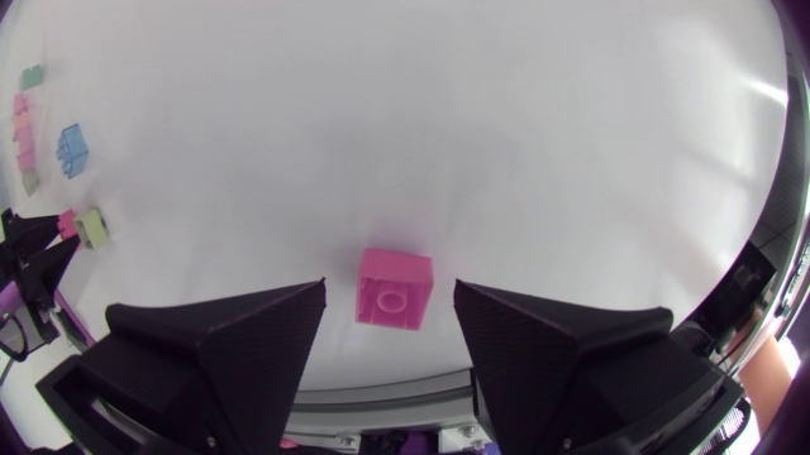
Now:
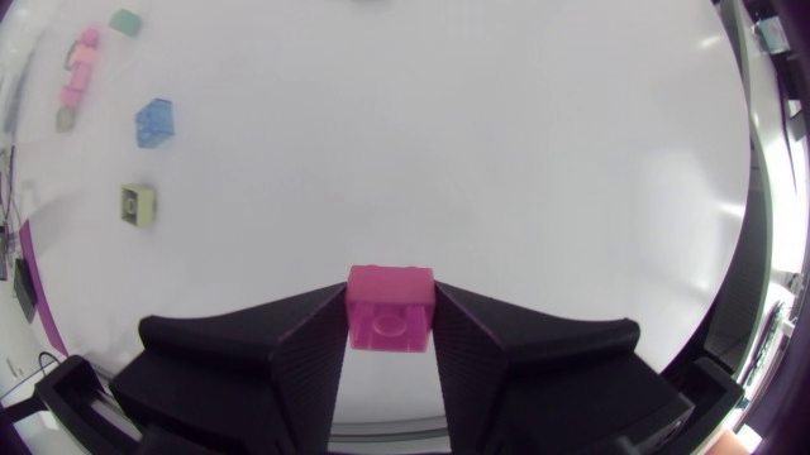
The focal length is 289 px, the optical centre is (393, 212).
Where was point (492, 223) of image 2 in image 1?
[421, 122]
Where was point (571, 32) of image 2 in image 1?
out of view
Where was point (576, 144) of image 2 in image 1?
out of view
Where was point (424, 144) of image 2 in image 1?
[284, 43]
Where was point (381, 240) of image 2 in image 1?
[276, 188]
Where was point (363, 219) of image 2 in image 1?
[248, 168]
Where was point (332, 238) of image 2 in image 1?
[228, 201]
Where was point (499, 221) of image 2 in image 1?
[432, 117]
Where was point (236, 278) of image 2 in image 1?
[178, 268]
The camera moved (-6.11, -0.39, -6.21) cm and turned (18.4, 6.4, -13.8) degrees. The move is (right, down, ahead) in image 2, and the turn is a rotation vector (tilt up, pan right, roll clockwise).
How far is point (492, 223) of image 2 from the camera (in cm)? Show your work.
Same point in image 1: (421, 122)
Lens distortion: small
Without the rotation = (421, 122) rotated by (-18.4, -6.4, 13.8) degrees = (397, 222)
Shift in x = 397 - 492 = -95 px
Pixels from centre = 397 - 393 = 4 px
Depth = (focal length · move right - pixels from centre · move ahead) / shift = (289 · (-6.11) - 4 · (-6.21)) / (-95) = (-1765.79 - (-24.84)) / (-95) = -1740.95 / (-95) = 18.3 cm
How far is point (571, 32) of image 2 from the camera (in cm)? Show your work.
Same point in image 1: out of view, so can't triangulate
Depth by eye ≈ 15.6 cm
